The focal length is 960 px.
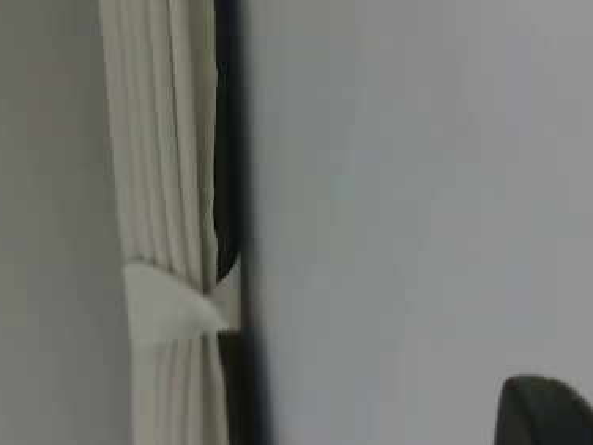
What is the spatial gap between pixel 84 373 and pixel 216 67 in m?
0.523

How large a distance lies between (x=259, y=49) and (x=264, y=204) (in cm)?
18.9

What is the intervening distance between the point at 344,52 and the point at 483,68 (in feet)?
0.806

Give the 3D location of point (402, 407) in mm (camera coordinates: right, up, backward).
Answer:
(96, -168, -882)

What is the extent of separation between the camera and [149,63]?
121.4 centimetres

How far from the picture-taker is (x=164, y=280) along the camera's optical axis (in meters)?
1.233

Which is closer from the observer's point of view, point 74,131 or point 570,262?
point 570,262

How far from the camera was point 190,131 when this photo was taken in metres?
1.198

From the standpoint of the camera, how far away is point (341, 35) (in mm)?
933

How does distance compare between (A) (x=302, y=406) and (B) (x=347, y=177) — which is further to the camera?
(A) (x=302, y=406)

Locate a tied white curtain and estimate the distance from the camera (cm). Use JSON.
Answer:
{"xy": [174, 229], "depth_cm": 121.3}

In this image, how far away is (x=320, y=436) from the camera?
109.2 centimetres

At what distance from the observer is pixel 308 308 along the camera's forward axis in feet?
3.581

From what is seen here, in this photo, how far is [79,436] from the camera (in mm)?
1440

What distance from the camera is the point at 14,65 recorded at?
1.392m

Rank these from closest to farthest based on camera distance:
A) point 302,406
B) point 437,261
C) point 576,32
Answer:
1. point 576,32
2. point 437,261
3. point 302,406

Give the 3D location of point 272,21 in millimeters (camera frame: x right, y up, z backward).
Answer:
(-28, 231, -1110)

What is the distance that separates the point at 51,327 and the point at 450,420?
0.794 meters
